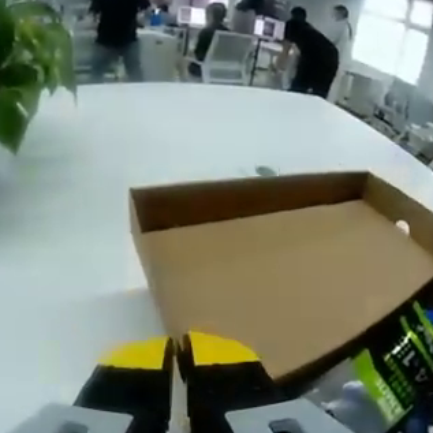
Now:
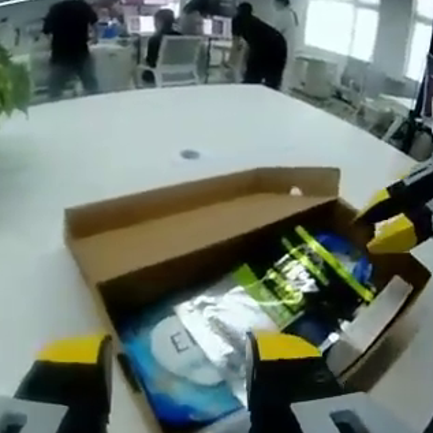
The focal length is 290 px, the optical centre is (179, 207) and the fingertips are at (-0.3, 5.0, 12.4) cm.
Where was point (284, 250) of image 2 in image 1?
[401, 330]
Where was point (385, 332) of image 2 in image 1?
out of view
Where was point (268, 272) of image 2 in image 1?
[385, 357]
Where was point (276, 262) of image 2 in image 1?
[395, 347]
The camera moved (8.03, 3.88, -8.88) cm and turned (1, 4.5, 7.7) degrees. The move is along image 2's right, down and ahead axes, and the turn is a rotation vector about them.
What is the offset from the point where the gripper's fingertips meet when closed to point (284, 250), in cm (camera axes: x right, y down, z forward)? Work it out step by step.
In image 1: (401, 330)
Lens distortion: too large to triangulate
Depth: about 27.6 cm
Right of the camera: about 10.6 cm
Down from the camera: about 4.4 cm
From the fingertips = (right, down, depth) - fingertips = (10.6, 4.4, 27.6) - (-0.3, 5.0, 12.4) = (10.9, -0.6, 15.2) cm
Between the fingers? no
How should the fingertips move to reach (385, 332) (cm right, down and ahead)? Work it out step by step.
In image 1: out of view, so can't triangulate
Depth: about 18.7 cm
Right of the camera: about 18.0 cm
Down from the camera: about 10.9 cm
From the fingertips = (right, down, depth) - fingertips = (18.0, 10.9, 18.7) - (-0.3, 5.0, 12.4) = (18.3, 5.9, 6.3) cm
Between the fingers? no
